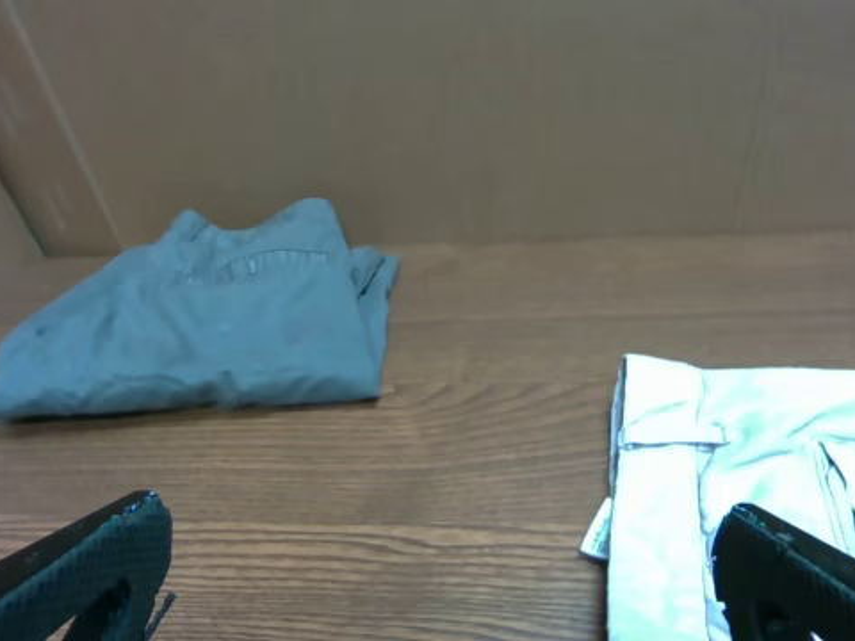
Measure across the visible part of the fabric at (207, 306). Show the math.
True size ≈ 27.7 cm
Endpoints: (33, 316), (387, 297)
Size in pixels = sqrt((387 - 33)^2 + (316 - 297)^2) = 355 px
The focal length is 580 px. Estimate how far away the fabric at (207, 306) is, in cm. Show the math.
Depth = focal length * true size / size in pixels = 580 * 27.7 / 355 = 45.3 cm
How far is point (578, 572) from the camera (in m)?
0.271
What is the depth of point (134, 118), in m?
0.564
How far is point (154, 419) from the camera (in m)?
0.393
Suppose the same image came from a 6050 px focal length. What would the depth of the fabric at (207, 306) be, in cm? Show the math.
Depth = focal length * true size / size in pixels = 6050 * 27.7 / 355 = 472.1 cm
